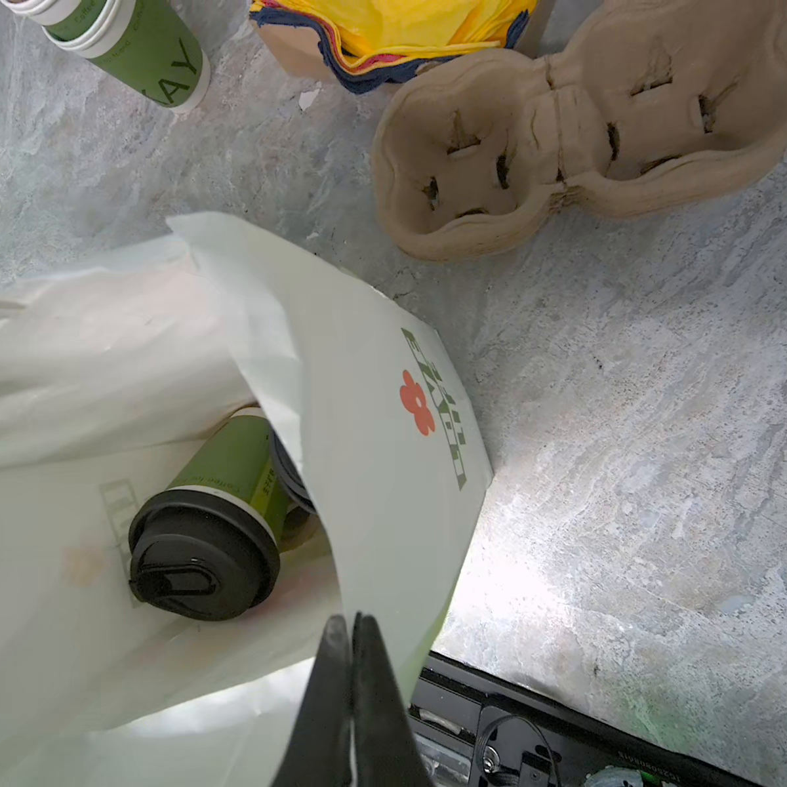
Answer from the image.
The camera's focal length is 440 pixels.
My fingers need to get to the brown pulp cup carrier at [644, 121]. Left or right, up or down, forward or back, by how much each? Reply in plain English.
The fingertips will meet the brown pulp cup carrier at [644, 121] after a gripper-frame move of 18.0 cm to the right, 10.4 cm up and 24.6 cm forward.
